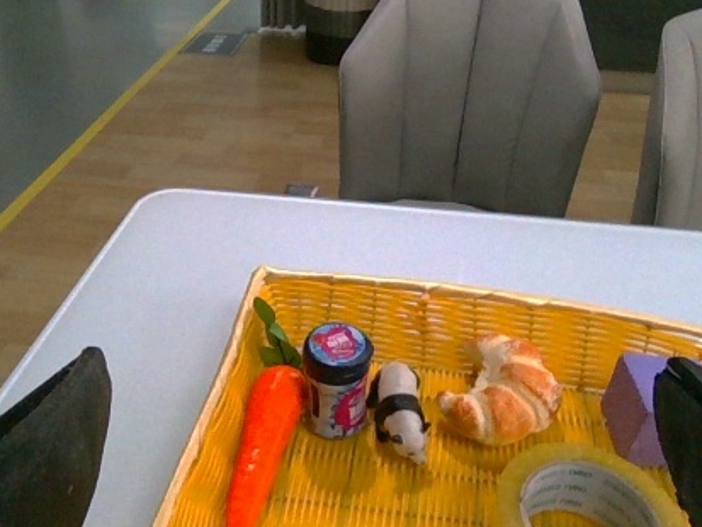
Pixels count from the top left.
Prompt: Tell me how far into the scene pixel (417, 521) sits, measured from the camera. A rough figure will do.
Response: 0.46m

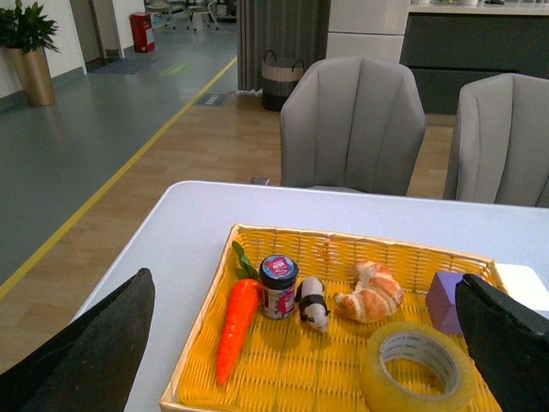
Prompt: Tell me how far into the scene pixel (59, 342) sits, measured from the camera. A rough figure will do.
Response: 0.07m

